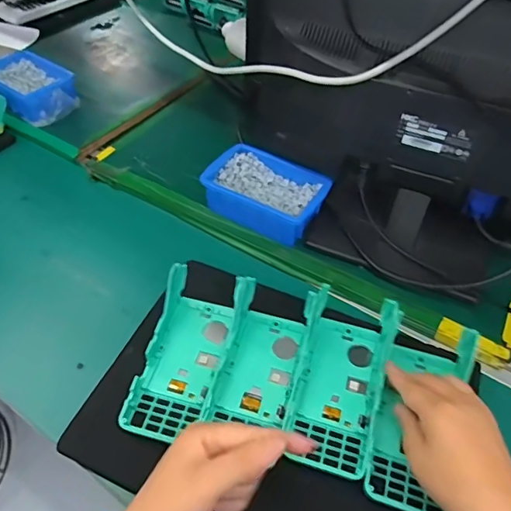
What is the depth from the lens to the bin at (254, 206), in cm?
60.5
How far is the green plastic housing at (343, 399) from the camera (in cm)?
43.7
